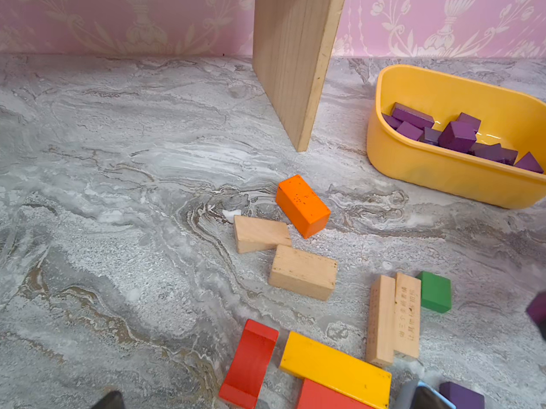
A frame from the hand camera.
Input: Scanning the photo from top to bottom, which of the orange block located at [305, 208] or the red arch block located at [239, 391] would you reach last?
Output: the red arch block
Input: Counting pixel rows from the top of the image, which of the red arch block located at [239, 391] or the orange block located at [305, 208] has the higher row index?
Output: the red arch block
